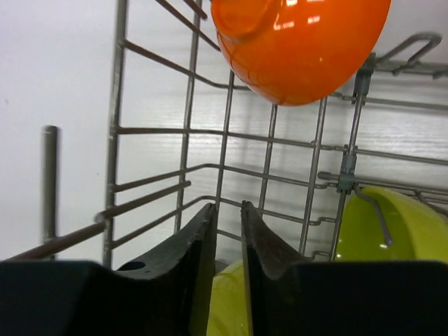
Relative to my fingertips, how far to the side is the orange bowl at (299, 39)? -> Compared with the fingertips, the orange bowl sits off to the side by 3.7 cm right.
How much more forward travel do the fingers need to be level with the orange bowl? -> The gripper's remaining advance to be level with the orange bowl is 7.1 cm.
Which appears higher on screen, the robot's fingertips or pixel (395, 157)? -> Pixel (395, 157) is higher in the picture.
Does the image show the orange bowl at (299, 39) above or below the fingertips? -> The orange bowl at (299, 39) appears above the fingertips in the image.
